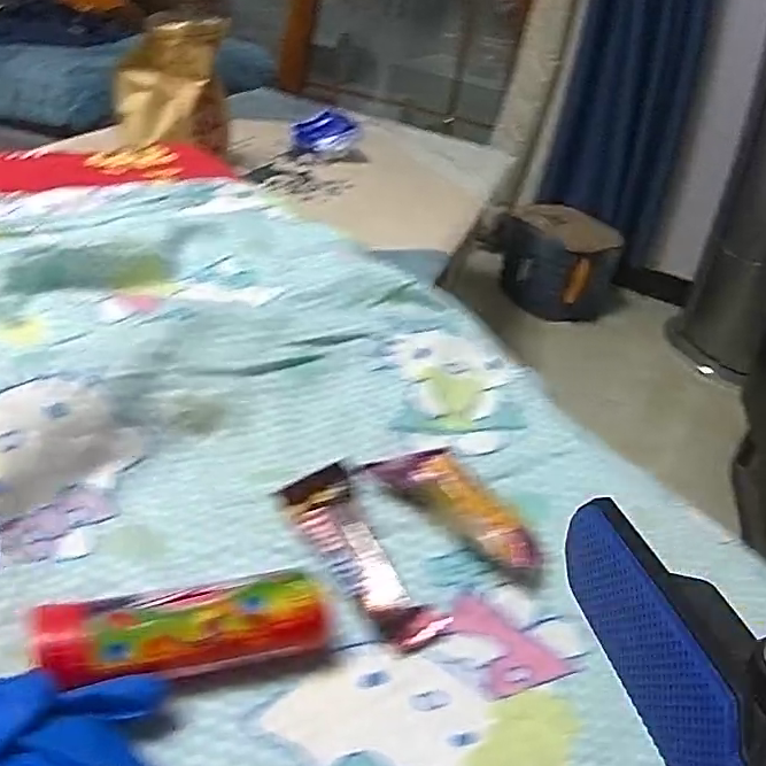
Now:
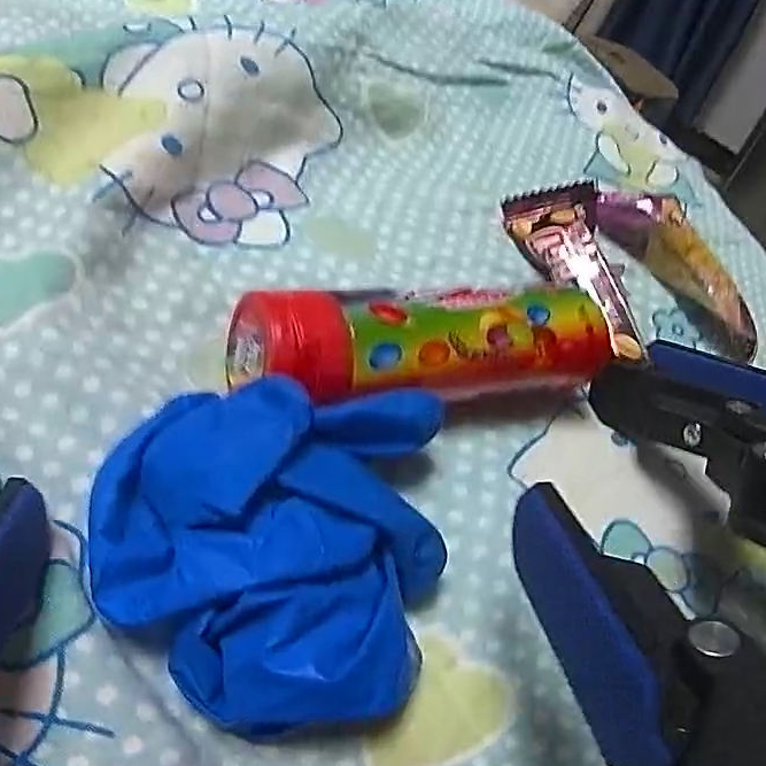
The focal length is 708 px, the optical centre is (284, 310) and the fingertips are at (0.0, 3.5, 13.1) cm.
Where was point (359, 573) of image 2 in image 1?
out of view
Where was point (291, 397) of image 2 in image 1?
[42, 685]
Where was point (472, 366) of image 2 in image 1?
[198, 651]
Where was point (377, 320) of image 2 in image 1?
[115, 626]
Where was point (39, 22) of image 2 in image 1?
out of view
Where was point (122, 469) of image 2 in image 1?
out of view
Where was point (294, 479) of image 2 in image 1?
[33, 740]
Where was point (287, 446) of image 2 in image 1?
[27, 720]
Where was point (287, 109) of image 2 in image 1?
[98, 437]
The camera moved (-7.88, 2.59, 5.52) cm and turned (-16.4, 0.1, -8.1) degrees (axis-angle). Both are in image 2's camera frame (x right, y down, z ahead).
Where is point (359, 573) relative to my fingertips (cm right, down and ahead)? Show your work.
Same point in image 1: out of view, so can't triangulate
Depth ≈ 11.1 cm
Right of the camera ≈ 1.2 cm
Down from the camera ≈ 4.4 cm
Offset = (right, down, depth) - fingertips = (1.2, 4.4, 11.1) - (0.0, 3.5, 13.1) = (1.2, 0.9, -2.0) cm
Between the fingers? yes
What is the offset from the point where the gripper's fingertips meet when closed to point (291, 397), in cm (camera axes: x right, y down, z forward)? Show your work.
Same point in image 1: (42, 685)
Lens distortion: too large to triangulate
Depth ≈ 12.9 cm
Right of the camera = (x - centre x) × depth / focal length = (291 - 284) × 12.9 / 708 = 0.1 cm
Down from the camera = (y - centre y) × depth / focal length = (397 - 310) × 12.9 / 708 = 1.6 cm
Offset = (right, down, depth) - fingertips = (0.1, 1.6, 12.9) - (0.0, 3.5, 13.1) = (0.1, -1.9, -0.2) cm
Between the fingers? no
